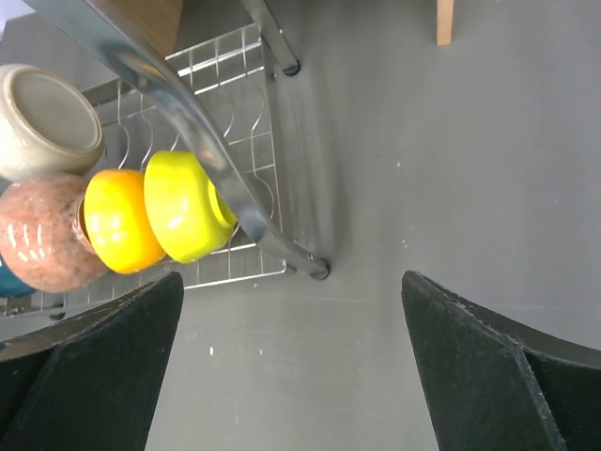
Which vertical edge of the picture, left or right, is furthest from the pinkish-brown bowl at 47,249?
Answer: right
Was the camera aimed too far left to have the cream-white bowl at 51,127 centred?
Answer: no
